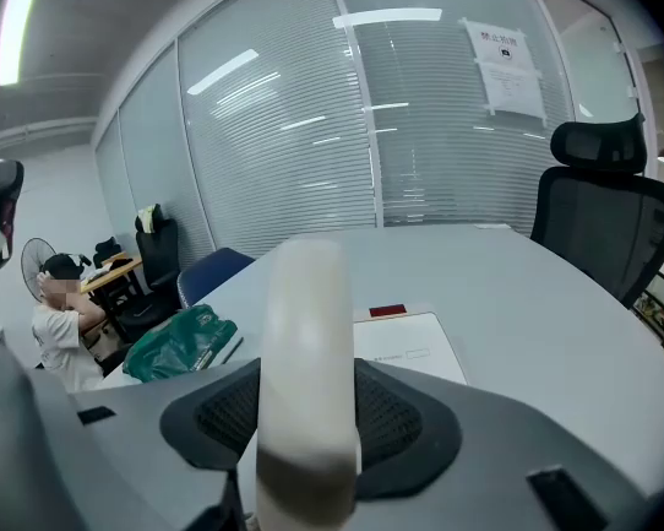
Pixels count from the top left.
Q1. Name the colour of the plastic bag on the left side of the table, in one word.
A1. Green

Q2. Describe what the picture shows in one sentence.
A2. A wide-angle view of an office shows a long pale object held up in front of a light table, with office chairs, a seated person on the left and glass partitions with blinds behind.

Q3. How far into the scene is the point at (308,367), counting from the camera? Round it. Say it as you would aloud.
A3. Three inches

